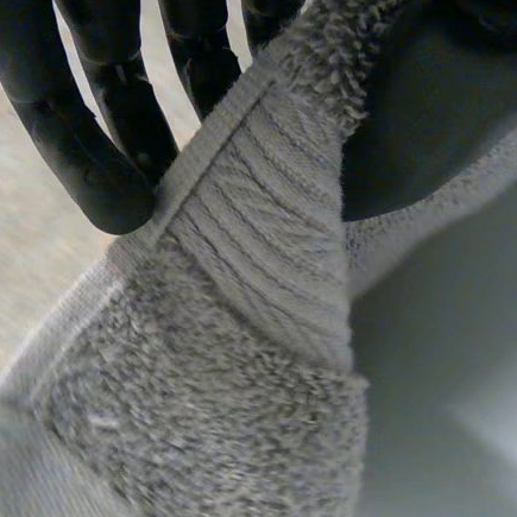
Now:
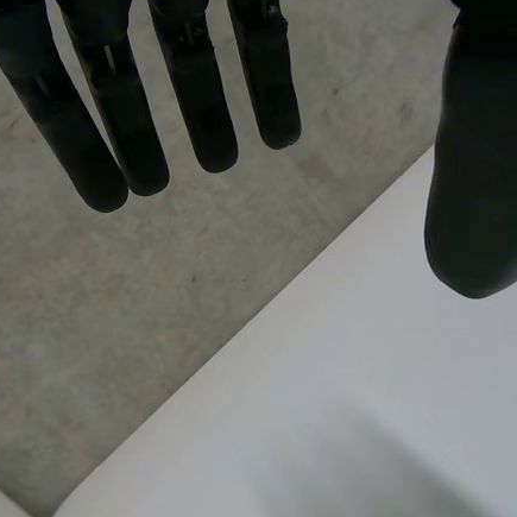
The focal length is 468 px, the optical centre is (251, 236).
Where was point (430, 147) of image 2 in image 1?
hidden
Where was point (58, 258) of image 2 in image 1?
[51, 237]
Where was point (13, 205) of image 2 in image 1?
out of view
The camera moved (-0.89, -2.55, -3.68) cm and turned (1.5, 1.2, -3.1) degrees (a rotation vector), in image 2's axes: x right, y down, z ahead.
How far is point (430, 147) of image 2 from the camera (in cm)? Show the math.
In image 1: hidden, so can't triangulate
Depth by eye ≈ 75.4 cm
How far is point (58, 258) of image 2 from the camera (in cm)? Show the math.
In image 1: (51, 237)
Lens distortion: small
Without the rotation = (51, 237) rotated by (-1.5, -1.2, 3.1) degrees = (39, 238)
Parallax in y = 238 - 258 = -20 px
Pixels from centre = 238 - 236 = 2 px
Depth = (focal length · move down - pixels from centre · move ahead) / parallax = (468 · (-2.55) - 2 · (-3.68)) / (-20) = (-1193.4 - (-7.36)) / (-20) = -1186.04 / (-20) = 59.3 cm
